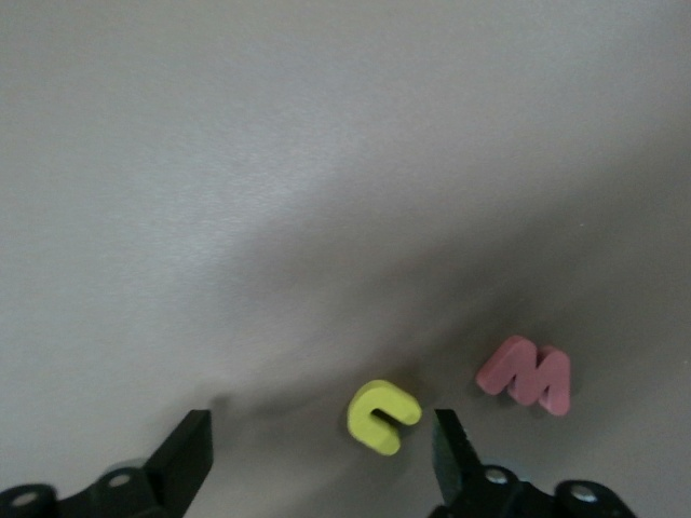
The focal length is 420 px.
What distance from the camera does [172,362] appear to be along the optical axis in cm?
15.9

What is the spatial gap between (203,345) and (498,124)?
139mm

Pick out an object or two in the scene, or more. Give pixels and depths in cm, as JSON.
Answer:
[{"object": "yellow curvy letter", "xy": [363, 413], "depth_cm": 15.8}]

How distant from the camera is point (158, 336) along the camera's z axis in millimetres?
158

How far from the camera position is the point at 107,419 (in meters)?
0.16

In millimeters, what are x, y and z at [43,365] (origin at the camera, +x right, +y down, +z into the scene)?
(-116, 38, 157)

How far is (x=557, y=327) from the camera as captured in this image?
16.4 centimetres

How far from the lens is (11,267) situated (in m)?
0.15

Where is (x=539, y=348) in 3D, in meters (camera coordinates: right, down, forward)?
(0.075, 0.033, 0.164)

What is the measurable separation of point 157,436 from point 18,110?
0.428 feet

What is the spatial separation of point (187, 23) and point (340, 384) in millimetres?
145

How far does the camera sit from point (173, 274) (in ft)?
0.51

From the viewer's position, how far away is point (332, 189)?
156mm

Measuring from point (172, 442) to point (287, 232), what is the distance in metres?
0.08

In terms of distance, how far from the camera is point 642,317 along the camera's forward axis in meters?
0.17
